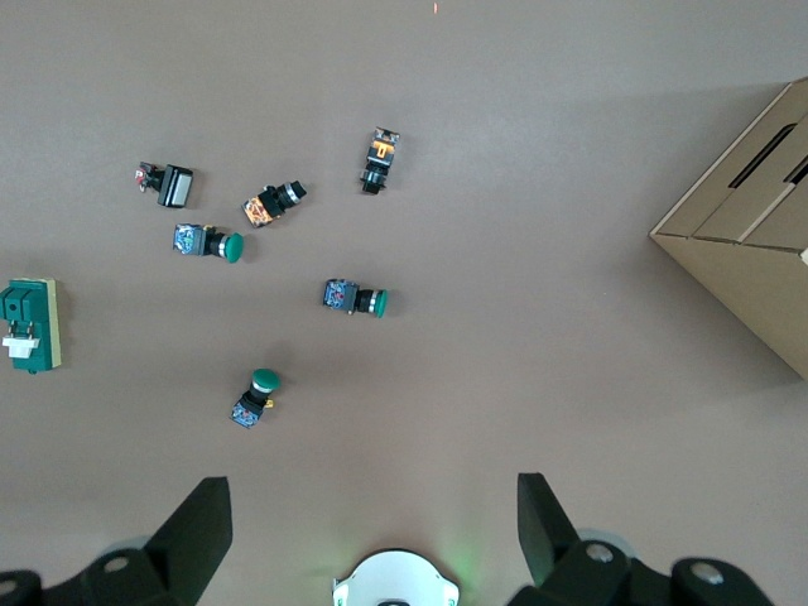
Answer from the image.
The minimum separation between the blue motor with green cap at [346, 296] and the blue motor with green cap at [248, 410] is 4.7 inches.
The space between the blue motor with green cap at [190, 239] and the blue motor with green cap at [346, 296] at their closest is 4.4 inches.
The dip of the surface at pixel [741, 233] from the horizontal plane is 89 degrees.
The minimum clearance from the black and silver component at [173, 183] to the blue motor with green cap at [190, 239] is 0.7 inches.
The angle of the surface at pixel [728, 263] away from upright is 0 degrees.
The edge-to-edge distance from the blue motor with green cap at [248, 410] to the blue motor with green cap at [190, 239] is 5.7 inches.
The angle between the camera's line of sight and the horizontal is 78 degrees.
